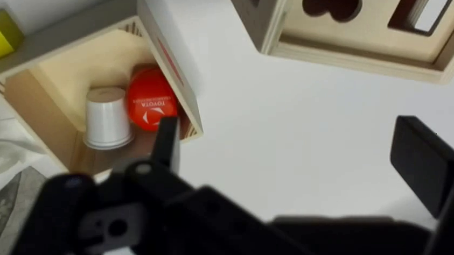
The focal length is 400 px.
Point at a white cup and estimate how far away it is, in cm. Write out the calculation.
Pixel: (106, 119)
Edges: (109, 86), (109, 149)
Size in the image = 149 − 86 = 63 px
Physical size ≈ 5.9 cm
Depth = focal length × physical size / size in the image = 400 × 5.9 / 63 = 37.5 cm
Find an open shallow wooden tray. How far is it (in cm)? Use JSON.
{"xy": [156, 44], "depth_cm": 31.8}
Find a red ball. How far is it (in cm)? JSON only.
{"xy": [151, 92], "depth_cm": 35.0}
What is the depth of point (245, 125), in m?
0.438
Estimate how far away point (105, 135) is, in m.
0.360
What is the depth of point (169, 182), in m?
0.108
